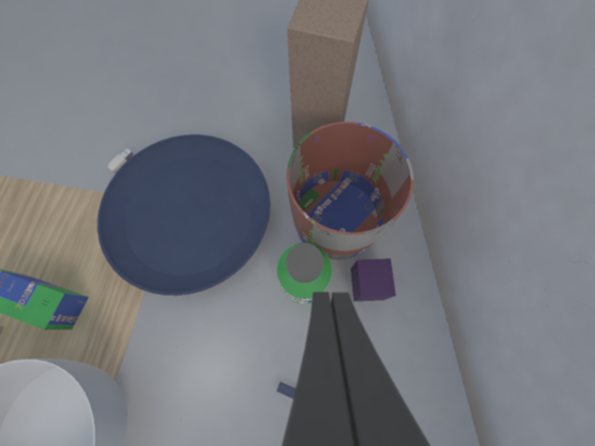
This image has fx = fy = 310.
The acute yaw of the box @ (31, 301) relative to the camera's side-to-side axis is 18 degrees.
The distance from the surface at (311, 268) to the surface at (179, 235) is 193 mm.
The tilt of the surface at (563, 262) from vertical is 0 degrees.
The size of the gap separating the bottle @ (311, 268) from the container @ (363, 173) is 6 mm.
